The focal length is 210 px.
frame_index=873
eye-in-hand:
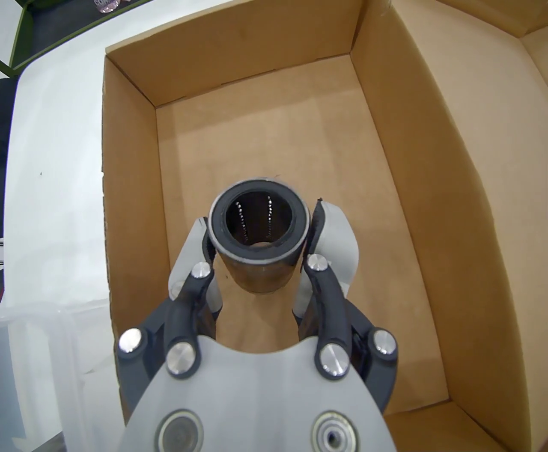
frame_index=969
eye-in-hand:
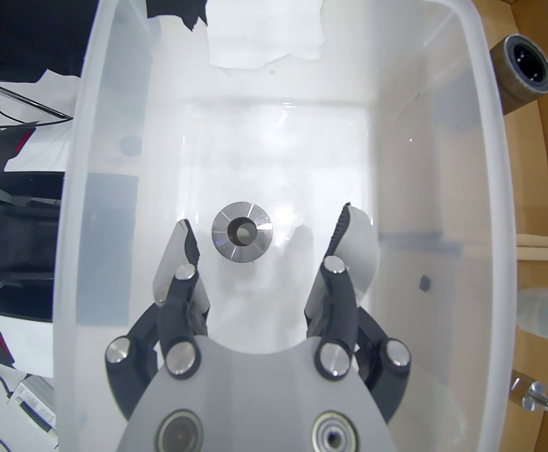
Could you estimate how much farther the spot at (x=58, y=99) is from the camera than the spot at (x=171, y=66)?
58.0 cm more distance.
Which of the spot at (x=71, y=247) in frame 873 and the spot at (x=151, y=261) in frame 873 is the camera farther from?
That would be the spot at (x=71, y=247) in frame 873.
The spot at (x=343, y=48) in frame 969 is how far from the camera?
Its depth is about 13.2 cm.
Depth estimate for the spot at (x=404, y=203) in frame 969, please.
14.5 cm, roughly.
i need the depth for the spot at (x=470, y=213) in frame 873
That's 10.4 cm.
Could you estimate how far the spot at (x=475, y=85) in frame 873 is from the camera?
Depth: 11.6 cm.
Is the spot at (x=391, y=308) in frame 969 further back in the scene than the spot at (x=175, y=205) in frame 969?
nope
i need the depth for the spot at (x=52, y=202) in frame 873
Looks like 21.3 cm.
